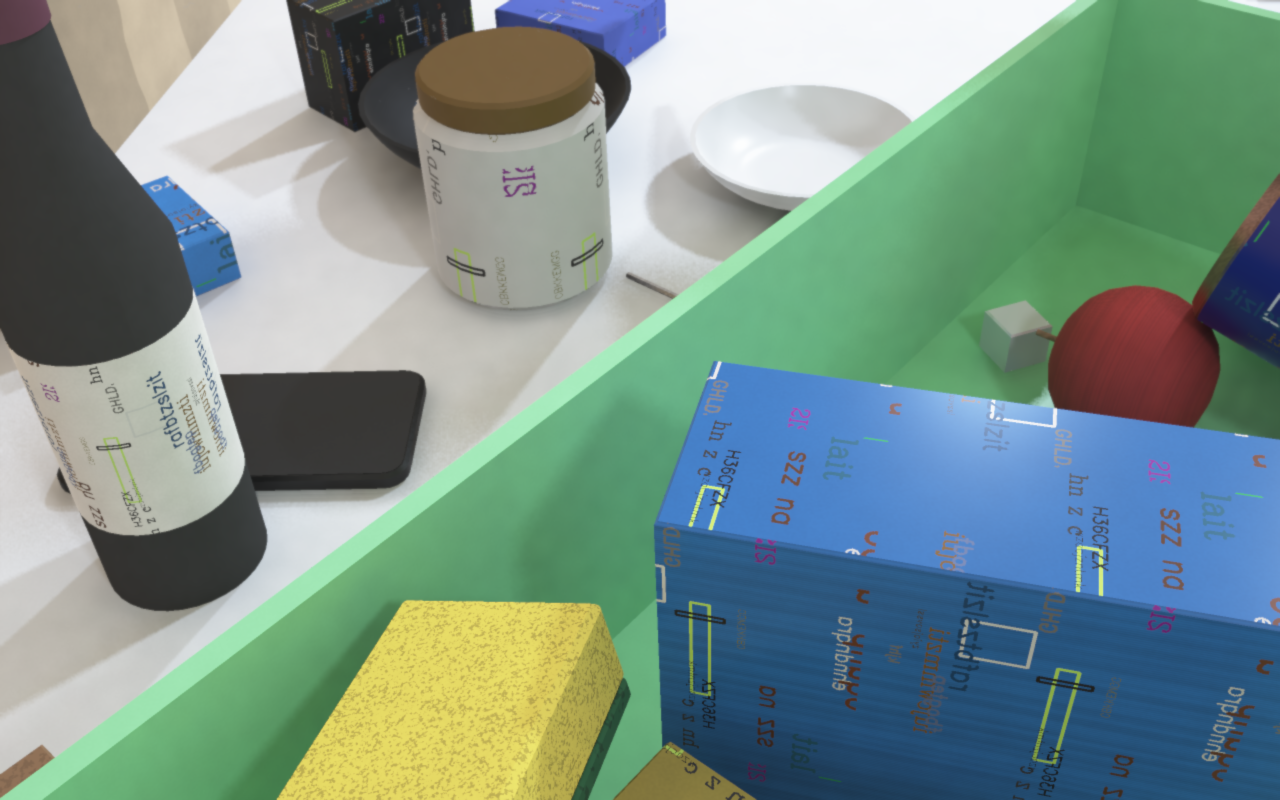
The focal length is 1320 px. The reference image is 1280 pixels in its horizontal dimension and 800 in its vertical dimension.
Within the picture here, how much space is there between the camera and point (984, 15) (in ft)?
2.801

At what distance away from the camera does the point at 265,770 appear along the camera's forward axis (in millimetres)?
342

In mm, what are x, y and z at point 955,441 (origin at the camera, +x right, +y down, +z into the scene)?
(73, 10, 307)

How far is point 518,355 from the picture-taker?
1.955 ft

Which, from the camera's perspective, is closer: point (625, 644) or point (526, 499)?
point (526, 499)

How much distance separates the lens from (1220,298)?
0.464 meters

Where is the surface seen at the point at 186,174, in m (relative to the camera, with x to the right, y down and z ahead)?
(-0.251, -0.125, 0.731)

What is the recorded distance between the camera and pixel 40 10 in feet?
1.202

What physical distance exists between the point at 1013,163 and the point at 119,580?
40.5 centimetres

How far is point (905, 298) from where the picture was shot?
0.547 m

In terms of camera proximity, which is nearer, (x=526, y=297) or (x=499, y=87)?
(x=499, y=87)

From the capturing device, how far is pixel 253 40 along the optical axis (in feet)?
2.829

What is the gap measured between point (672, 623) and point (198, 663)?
113 mm

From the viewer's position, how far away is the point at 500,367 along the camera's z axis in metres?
0.590

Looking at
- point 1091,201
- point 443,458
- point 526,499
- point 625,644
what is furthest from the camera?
point 1091,201

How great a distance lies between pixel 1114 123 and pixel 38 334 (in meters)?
0.485

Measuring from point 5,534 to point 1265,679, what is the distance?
0.452 m
